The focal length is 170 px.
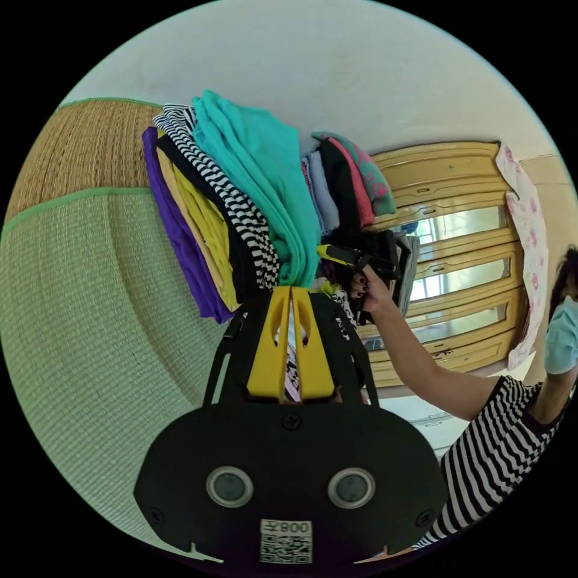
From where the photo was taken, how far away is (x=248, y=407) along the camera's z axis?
0.166 feet

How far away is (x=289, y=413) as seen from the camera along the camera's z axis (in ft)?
0.161

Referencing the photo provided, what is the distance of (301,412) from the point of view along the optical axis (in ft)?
0.162

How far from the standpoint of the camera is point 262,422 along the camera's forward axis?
4.6 cm

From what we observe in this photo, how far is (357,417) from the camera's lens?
46 mm

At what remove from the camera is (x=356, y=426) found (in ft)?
0.144
